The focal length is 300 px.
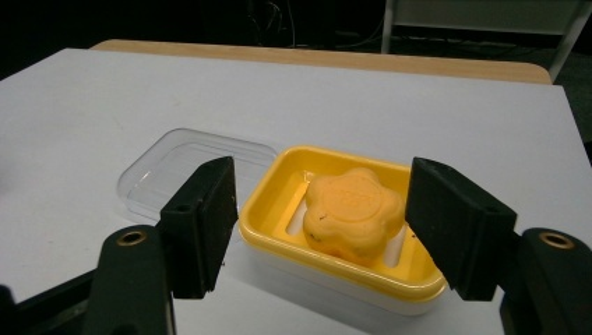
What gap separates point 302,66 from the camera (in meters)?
0.417

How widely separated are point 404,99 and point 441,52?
146.2cm

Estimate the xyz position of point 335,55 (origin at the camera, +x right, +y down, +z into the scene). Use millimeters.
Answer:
(60, -167, 451)

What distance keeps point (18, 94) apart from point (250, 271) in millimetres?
494

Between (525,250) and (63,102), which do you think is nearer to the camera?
(525,250)

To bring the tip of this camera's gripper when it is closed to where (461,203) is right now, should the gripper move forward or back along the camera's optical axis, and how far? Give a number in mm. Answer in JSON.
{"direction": "back", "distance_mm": 37}

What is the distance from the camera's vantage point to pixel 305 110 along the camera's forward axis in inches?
13.32

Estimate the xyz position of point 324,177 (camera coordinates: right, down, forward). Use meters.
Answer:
(0.019, 0.007, 0.202)

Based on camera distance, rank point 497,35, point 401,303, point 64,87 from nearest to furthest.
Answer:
1. point 401,303
2. point 64,87
3. point 497,35

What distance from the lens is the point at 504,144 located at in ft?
0.878

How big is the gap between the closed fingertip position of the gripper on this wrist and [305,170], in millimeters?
135

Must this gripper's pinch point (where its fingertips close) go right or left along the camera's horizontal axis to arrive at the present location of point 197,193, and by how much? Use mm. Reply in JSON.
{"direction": "left", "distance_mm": 34}

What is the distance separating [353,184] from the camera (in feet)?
0.636

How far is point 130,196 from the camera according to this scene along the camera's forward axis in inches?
10.85

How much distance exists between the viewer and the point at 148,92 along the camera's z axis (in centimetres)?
41.4

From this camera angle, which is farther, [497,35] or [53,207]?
[497,35]

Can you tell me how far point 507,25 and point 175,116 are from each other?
5.062ft

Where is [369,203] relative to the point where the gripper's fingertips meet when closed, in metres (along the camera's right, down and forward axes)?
(0.035, 0.015, 0.070)

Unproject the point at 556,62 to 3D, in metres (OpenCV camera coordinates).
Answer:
(1.109, -0.447, 1.281)

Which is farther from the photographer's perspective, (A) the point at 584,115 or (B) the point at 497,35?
(B) the point at 497,35

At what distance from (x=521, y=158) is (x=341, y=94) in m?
0.187

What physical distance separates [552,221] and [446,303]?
0.341 feet

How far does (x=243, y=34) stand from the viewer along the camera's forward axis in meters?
1.589

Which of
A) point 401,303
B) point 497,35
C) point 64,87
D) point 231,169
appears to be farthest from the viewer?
point 497,35

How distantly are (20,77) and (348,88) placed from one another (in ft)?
1.779

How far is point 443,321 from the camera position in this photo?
6.87 inches

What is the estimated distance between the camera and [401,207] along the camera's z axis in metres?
0.183
